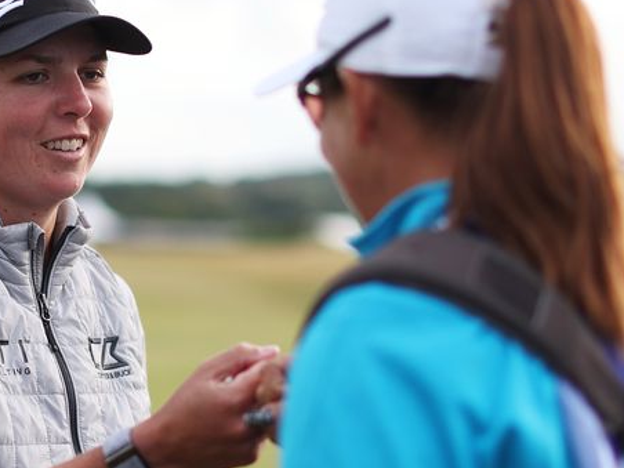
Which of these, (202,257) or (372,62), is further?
(202,257)

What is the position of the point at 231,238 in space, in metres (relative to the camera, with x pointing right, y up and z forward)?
(-3.13, -0.16, 49.83)

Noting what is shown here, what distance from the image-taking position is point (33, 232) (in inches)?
110

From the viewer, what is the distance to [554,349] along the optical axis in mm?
1413

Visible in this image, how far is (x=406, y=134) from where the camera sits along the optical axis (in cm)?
163

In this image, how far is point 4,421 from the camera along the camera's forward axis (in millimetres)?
2541

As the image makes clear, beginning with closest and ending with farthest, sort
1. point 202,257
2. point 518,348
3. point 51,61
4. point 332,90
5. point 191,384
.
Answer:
1. point 518,348
2. point 332,90
3. point 191,384
4. point 51,61
5. point 202,257

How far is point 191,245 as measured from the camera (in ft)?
149

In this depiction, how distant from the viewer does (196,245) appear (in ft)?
149

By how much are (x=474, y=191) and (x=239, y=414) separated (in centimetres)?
89

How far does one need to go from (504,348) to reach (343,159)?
0.40 meters

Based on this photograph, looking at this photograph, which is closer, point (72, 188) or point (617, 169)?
point (617, 169)

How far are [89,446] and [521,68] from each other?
5.00ft

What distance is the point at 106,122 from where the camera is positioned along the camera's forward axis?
3.08 m

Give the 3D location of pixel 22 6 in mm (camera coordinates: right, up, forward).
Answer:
(-620, 488, 2748)

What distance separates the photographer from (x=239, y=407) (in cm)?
225

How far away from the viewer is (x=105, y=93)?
120 inches

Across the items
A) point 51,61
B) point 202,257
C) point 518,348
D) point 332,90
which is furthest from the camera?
point 202,257

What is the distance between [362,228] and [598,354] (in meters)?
0.39

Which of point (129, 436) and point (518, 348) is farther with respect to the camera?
point (129, 436)

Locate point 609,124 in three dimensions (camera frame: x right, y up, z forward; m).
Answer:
(0.36, 0.13, 1.56)

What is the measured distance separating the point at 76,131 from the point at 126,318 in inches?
18.3

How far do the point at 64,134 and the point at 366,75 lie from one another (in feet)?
4.73
